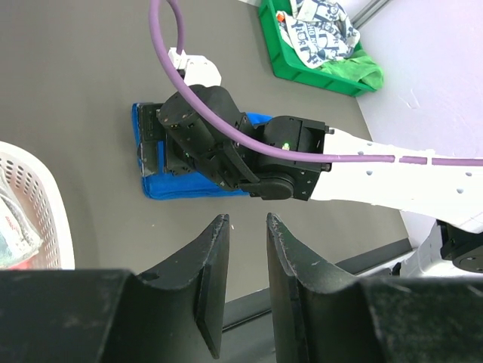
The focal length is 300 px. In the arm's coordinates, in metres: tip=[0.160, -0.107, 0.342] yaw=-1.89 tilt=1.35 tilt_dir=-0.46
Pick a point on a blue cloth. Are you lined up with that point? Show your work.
Blue cloth: at (161, 187)
Going straight down, the gripper lands at: (121, 283)
Offset right in the picture ≈ 0.033 m
Offset up in the picture ≈ 0.147 m
Picture right, in the arm's axes = (cos(yaw), sin(yaw)) = (cos(-1.89), sin(-1.89)) = (-0.314, -0.949)
Picture up, in the arm's axes = (-sin(yaw), cos(yaw)) = (0.949, -0.314)
Move = offset right · picture right + offset up · picture up = 0.033 · (-0.314, -0.949) + 0.147 · (0.949, -0.314) = (0.129, -0.077) m
Target = tip + move = (0.160, -0.107) + (0.129, -0.077) = (0.289, -0.184) m
Distance to move = √(0.129² + (-0.077)²) = 0.150 m
Lined up (within 0.02 m)? 0.150 ≥ 0.02, so no
